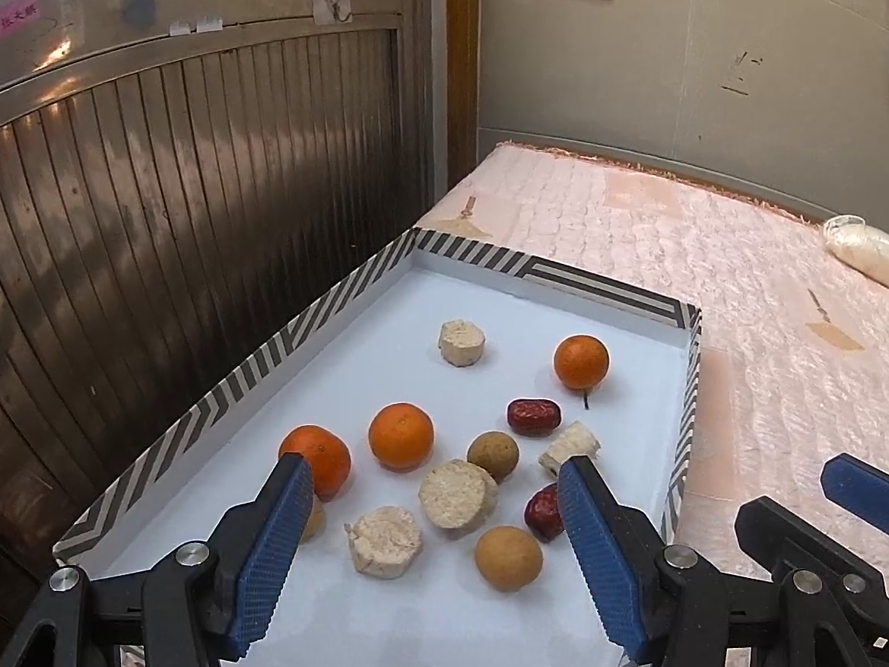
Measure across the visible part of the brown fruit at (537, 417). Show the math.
Physical size: about 2.9 cm
Opposite edges: (506, 417), (561, 417)
Size in pixels = 561 - 506 = 55 px
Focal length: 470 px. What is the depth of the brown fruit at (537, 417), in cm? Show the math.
Distance from the camera = focal length * physical size / size in pixels = 470 * 2.9 / 55 = 24.8 cm
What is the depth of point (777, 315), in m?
0.342
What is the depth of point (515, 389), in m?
0.271
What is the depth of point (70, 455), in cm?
26.5
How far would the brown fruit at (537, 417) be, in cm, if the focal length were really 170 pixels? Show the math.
Distance from the camera = focal length * physical size / size in pixels = 170 * 2.9 / 55 = 9.0 cm
